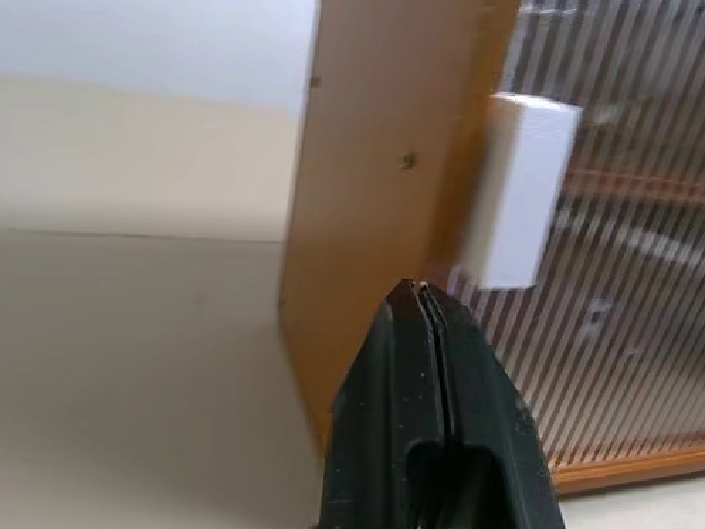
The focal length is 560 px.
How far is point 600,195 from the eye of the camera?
0.14 metres

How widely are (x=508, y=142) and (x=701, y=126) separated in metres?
0.07

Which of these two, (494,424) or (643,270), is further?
(643,270)

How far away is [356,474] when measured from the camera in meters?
0.07

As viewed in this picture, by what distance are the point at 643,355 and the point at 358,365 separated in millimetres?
137

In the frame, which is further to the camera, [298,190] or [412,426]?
[298,190]

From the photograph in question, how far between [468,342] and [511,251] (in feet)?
0.17

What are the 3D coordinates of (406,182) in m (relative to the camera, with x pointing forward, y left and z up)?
(0.141, -0.014, 0.021)

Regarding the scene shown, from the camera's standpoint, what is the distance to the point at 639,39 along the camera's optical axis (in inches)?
5.01

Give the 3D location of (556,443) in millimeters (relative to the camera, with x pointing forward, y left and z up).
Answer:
(193, -71, -63)

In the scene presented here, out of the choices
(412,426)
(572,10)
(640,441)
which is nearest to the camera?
(412,426)

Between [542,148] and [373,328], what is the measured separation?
0.06 metres

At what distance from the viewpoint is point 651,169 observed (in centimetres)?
14.5

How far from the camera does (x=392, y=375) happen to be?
0.08 meters

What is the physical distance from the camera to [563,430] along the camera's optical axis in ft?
0.62

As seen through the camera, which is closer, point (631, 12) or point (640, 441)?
point (631, 12)

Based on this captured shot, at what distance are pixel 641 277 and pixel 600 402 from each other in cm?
4.9

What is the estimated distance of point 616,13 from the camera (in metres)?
0.12

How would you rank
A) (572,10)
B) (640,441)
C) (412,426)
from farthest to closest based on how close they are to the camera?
(640,441) > (572,10) > (412,426)

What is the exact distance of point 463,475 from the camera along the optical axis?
0.226ft

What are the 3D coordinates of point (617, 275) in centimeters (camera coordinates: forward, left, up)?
(16.0, -7.8, -0.3)

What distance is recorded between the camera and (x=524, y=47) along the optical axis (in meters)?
0.12
